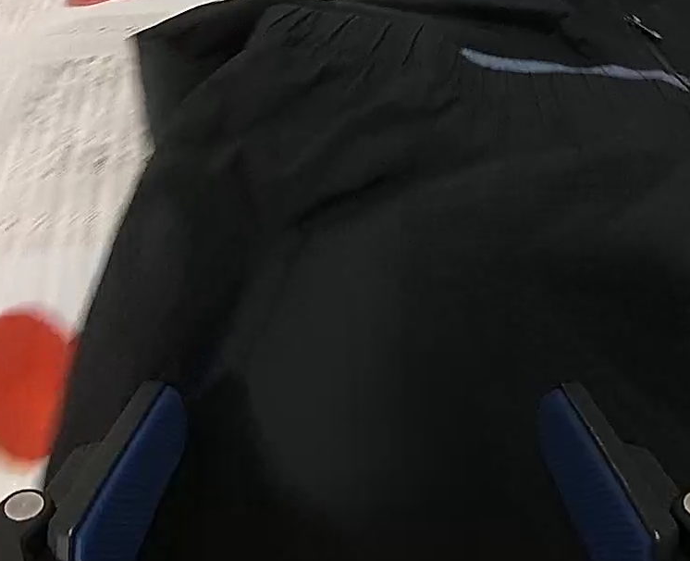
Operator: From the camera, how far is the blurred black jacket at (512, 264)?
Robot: Approx. 165 mm.
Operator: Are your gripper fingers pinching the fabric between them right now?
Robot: No, your two fingers are wide apart with nothing pinched between them.
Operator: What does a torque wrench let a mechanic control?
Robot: It lets a mechanic control how tightly a bolt or nut is turned.
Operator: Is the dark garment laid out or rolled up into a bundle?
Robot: It is laid out over the surface, with some creases and gathers in it.
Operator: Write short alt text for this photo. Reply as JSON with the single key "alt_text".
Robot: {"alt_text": "A robot gripper with blue finger pads above a dark garment on a white cloth with red spots"}
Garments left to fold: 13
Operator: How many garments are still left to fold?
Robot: 13 garments
